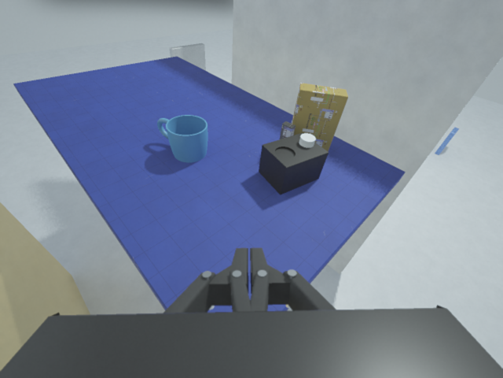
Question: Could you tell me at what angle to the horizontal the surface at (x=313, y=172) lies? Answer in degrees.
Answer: 90

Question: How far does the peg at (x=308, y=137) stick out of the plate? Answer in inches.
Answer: 0.5

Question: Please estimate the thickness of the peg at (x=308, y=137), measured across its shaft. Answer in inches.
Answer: 1.1

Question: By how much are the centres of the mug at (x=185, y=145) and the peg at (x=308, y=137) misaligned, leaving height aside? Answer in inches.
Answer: 9.0

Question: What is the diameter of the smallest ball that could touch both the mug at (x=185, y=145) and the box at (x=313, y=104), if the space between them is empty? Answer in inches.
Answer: 7.0

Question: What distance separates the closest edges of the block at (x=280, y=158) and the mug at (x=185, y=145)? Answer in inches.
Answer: 4.4

